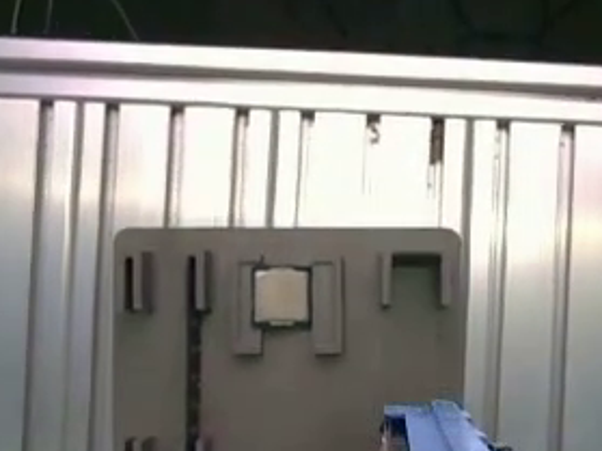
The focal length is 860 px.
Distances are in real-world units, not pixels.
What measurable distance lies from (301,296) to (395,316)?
5.8cm

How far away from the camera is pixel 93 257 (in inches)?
21.26

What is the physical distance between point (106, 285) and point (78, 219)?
0.045 metres

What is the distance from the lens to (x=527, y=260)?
0.515 m

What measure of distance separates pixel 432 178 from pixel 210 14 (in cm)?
97.4

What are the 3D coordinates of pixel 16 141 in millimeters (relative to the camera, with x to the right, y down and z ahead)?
(-173, -50, 552)

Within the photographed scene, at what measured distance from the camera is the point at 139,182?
543 mm

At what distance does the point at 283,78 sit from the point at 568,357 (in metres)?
0.245

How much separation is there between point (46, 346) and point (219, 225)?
0.421 feet

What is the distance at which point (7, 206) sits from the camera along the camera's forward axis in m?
0.548

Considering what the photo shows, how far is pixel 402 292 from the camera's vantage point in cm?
50.9

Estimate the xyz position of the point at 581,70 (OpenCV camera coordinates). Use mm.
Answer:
(173, -96, 523)

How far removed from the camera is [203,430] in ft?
1.677

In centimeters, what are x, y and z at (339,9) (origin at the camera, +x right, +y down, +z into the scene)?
(6.5, -34.2, 140.6)

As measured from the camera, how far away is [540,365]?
1.661 feet

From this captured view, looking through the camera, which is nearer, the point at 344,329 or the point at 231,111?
the point at 344,329

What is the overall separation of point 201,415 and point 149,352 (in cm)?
4.8

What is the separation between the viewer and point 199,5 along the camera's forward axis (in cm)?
143.0

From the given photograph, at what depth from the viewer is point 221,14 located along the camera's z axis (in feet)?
4.676
